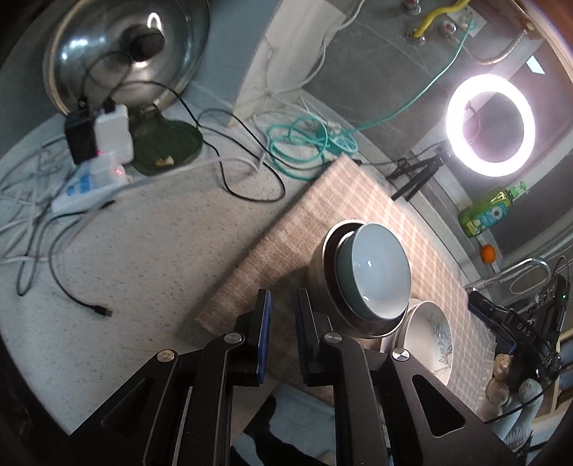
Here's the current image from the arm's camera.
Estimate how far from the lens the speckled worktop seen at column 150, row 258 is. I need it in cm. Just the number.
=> 23.6
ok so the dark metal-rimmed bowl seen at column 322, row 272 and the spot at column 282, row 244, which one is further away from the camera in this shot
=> spot at column 282, row 244
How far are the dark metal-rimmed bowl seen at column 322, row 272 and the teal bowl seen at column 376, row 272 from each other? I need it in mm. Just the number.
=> 64
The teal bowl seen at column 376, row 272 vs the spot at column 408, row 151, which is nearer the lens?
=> teal bowl seen at column 376, row 272
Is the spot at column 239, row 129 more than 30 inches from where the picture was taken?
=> No
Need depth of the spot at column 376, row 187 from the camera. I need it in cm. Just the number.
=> 46.6
